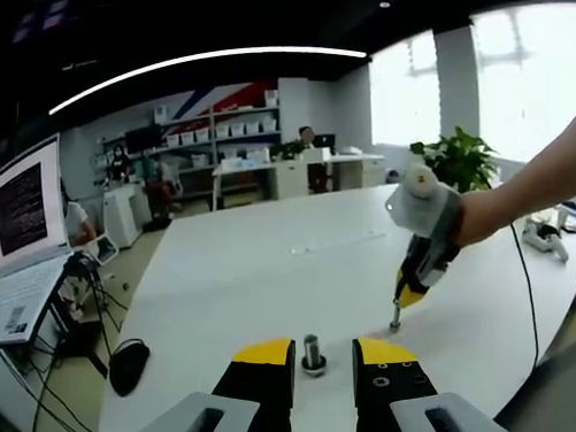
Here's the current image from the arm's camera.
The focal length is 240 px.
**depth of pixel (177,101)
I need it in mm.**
Approximately 4850 mm

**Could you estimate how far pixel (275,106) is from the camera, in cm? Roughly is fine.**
Approximately 520 cm

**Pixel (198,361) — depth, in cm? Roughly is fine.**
Approximately 32 cm

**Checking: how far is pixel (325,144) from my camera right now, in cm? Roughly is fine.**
Approximately 369 cm

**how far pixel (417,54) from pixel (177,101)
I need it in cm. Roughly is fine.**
Approximately 497 cm

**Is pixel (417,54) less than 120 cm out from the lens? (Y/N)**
N

